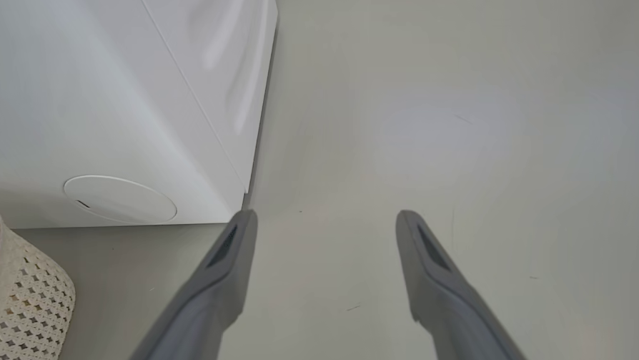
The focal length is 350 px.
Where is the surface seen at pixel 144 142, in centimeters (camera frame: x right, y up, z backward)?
(-13.1, 2.8, -26.3)

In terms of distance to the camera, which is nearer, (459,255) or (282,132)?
(459,255)

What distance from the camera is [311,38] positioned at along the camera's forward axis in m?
0.58

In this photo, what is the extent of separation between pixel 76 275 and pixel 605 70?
70.0 centimetres

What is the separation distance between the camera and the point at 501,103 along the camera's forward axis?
45.0 cm

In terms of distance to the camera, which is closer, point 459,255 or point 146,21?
point 146,21

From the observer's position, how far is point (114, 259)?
0.41m

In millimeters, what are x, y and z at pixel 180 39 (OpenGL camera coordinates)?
(-106, 107, -264)

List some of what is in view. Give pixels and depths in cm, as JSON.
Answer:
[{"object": "round filter cap", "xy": [119, 199], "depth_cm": 34.6}, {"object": "washing machine", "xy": [36, 50], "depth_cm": 19.1}]

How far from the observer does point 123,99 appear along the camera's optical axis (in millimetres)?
222

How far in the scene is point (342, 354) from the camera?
32.6 centimetres

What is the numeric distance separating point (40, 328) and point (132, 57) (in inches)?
11.25

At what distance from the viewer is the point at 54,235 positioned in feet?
1.42

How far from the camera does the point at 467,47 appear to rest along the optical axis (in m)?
0.51

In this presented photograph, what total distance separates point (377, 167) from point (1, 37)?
35.0cm

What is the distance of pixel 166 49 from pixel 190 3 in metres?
0.06

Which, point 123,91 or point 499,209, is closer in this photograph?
point 123,91

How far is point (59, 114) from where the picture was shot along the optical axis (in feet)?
0.78
